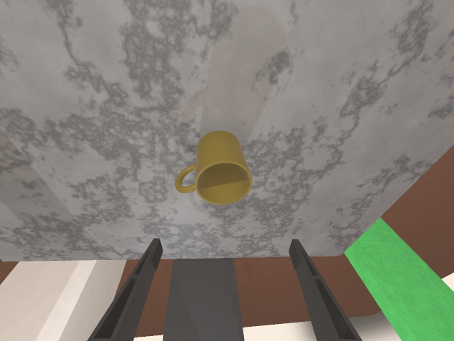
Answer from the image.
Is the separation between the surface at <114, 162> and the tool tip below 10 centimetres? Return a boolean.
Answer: False
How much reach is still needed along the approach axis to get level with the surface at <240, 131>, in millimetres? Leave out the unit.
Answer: 191
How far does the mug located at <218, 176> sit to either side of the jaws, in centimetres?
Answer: left by 1.3
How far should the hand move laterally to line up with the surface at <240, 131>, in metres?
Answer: right by 0.021
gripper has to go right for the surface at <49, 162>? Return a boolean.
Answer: False
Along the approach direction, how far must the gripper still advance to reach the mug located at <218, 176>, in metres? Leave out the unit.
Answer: 0.169
